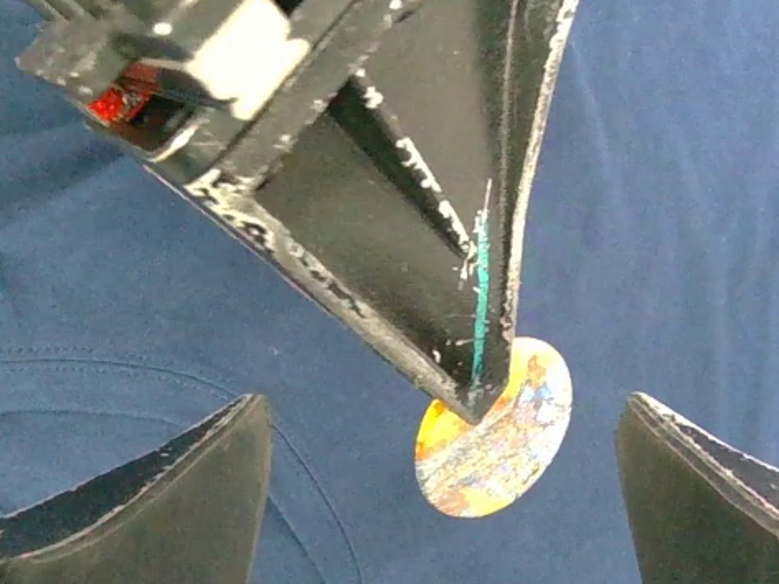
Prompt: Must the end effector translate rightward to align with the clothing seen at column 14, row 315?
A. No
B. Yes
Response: A

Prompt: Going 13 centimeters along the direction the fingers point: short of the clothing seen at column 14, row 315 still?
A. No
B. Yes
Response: A

